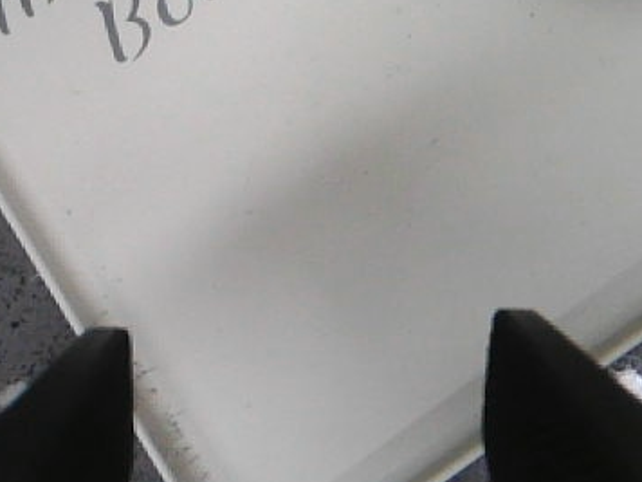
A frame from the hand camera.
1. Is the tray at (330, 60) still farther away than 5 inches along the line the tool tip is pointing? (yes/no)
Yes
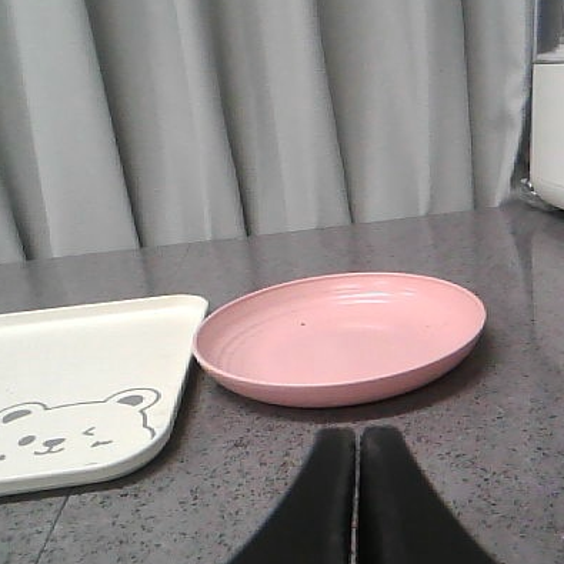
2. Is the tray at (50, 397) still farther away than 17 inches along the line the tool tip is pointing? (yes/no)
No
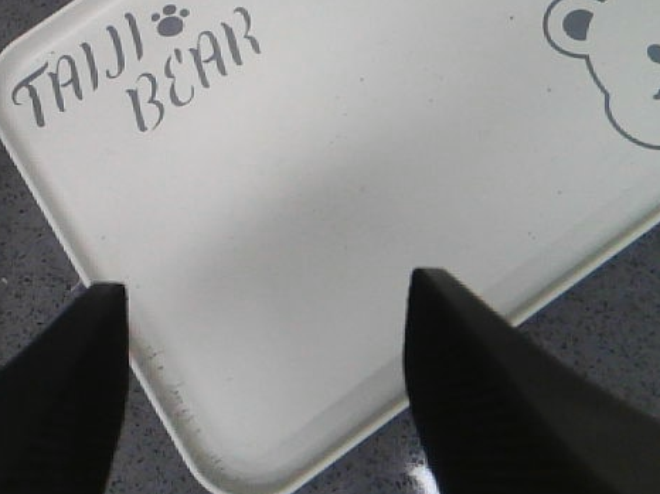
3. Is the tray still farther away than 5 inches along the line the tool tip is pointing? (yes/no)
Yes
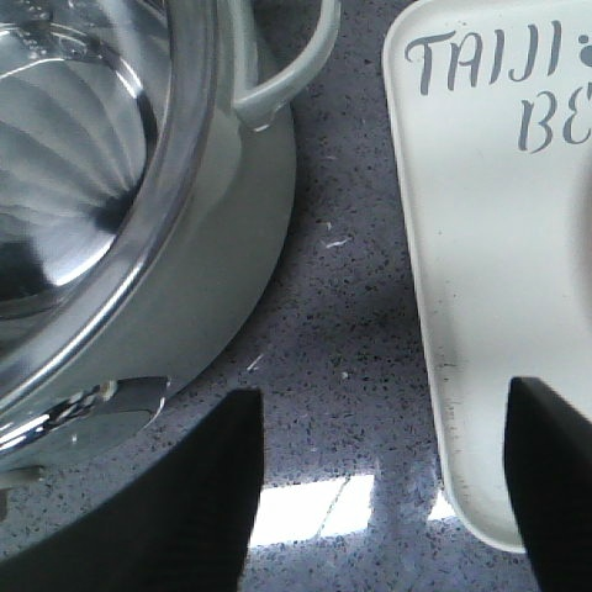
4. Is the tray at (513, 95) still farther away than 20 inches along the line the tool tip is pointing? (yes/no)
No
